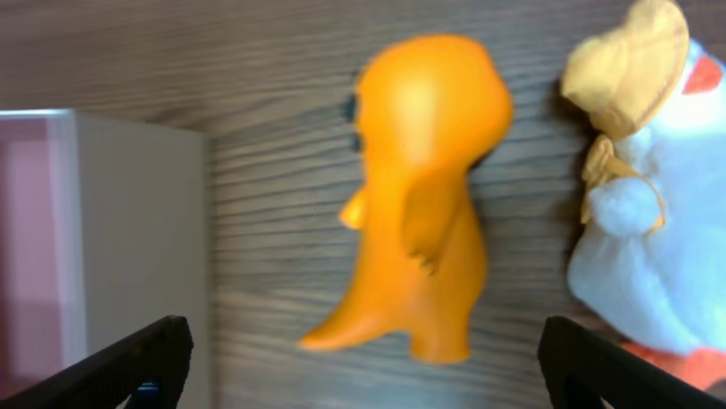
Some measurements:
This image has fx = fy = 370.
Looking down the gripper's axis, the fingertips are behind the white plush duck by 6.7 cm.
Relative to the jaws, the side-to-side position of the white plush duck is 10.2 cm right.
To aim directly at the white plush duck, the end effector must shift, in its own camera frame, up.
